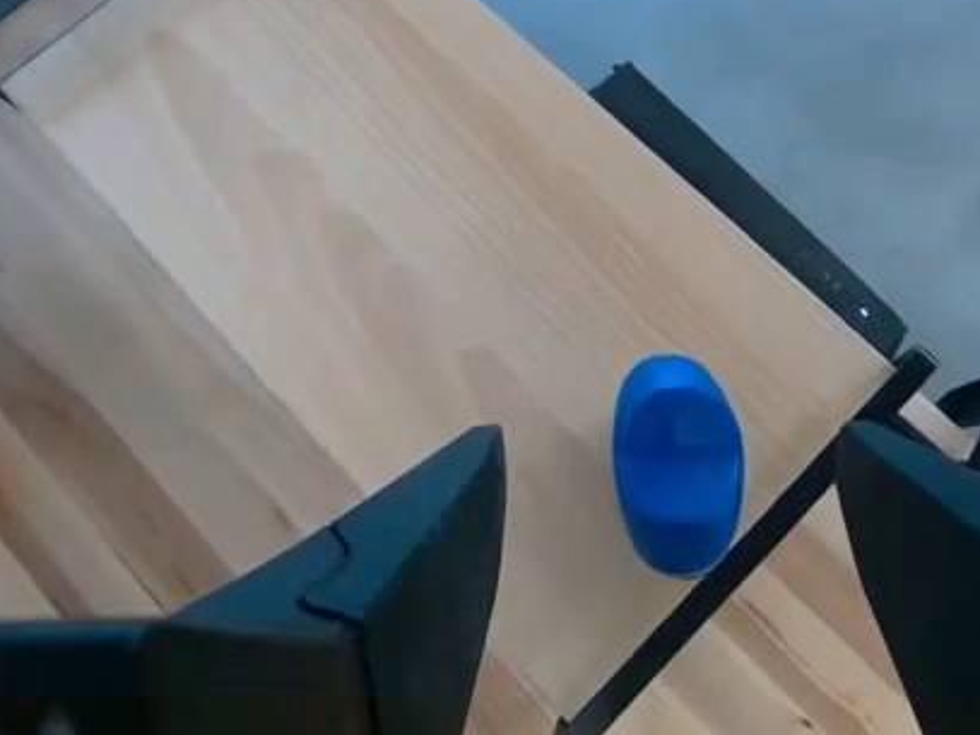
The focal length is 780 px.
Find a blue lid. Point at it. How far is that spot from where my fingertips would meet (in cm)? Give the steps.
Where the fingertips would meet: pixel (684, 455), depth ≈ 10.9 cm
Blue lid: pixel (677, 442), depth ≈ 23.7 cm
Ahead = object depth − fingertip depth = 23.7 − 10.9 = 12.8 cm
Right of the fingertips ≈ 1.0 cm
Down from the fingertips ≈ 1.8 cm
Total distance = √(ahead² + right² + down²) = √(12.8² + 1.0² + 1.8²) = 13.0 cm
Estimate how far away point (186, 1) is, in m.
0.385
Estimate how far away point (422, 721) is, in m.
0.071
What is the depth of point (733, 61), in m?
1.520
